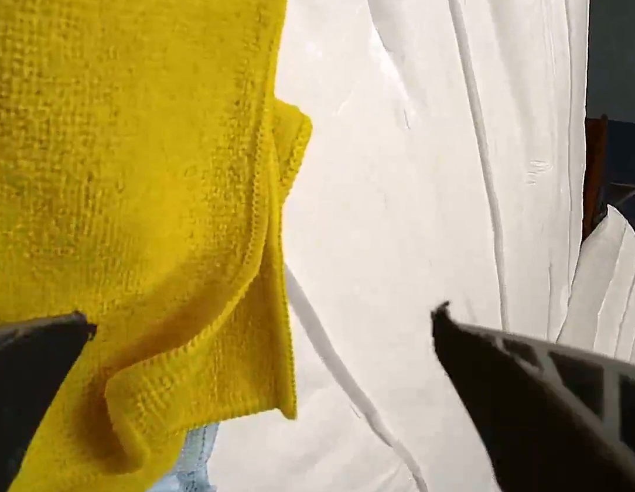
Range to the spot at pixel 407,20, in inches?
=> 12.6 in
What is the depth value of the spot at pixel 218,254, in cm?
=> 14.7 cm
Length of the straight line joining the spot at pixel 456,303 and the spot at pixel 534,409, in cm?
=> 43.2 cm
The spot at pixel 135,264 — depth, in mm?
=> 129 mm
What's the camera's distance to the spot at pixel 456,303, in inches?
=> 20.0 in
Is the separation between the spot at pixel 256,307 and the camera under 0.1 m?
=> no
